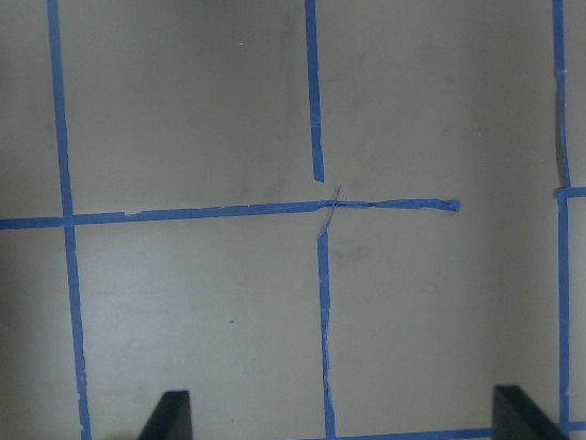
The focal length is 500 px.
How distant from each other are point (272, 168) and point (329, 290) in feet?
0.427

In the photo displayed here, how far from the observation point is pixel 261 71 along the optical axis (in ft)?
1.541

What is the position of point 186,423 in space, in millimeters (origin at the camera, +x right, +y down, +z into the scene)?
(-31, 59, 143)

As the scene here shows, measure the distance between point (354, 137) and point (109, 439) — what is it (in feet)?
1.250

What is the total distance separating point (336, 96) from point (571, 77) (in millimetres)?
227

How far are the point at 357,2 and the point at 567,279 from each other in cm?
33.6

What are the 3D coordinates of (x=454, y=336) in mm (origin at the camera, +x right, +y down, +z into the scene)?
(159, 114, 484)

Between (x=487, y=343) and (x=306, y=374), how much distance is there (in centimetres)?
18.1

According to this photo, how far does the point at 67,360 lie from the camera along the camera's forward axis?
19.12 inches

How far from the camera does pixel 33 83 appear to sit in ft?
1.545

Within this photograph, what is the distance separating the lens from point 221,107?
0.472 meters

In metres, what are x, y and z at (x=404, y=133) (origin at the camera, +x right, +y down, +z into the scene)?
(0.107, -0.083, 0.473)

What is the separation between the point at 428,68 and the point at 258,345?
1.028ft

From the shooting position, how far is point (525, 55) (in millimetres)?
468

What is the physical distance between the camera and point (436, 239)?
0.478 meters

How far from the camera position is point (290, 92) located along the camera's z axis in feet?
1.544

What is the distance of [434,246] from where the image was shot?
479mm

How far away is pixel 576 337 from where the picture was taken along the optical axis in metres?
0.484
